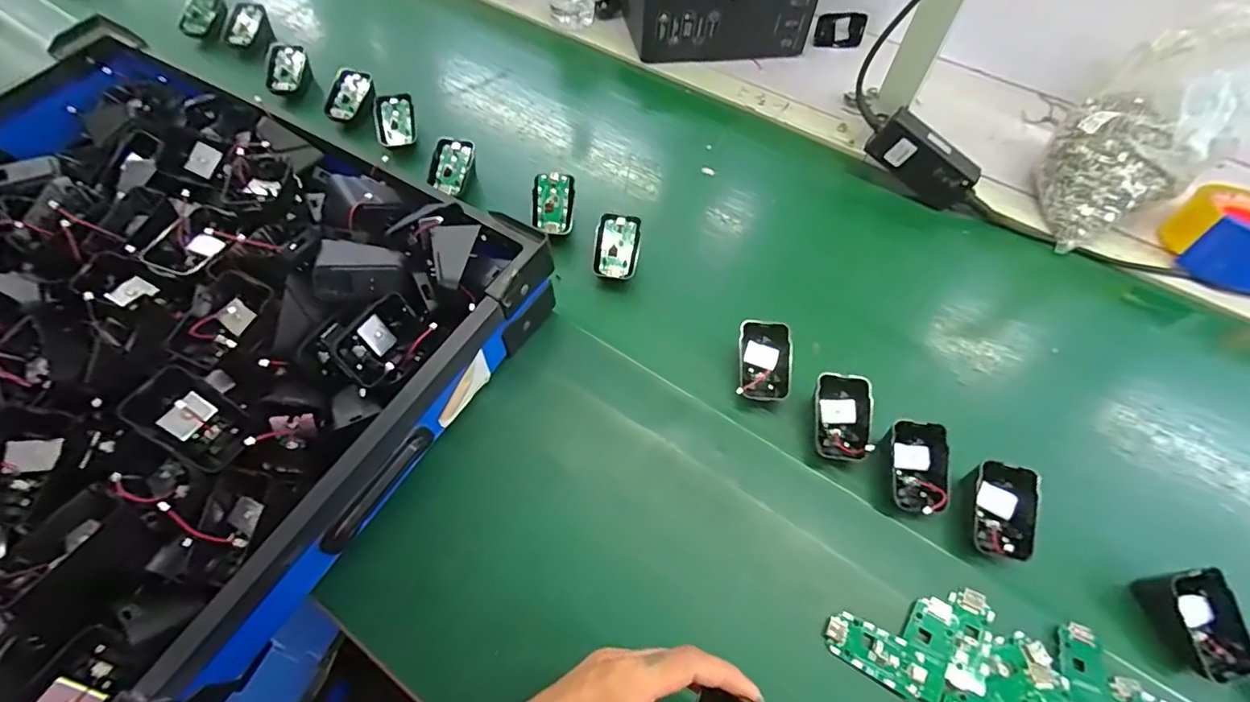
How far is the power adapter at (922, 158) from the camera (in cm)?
58.4
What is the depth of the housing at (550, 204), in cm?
55.2
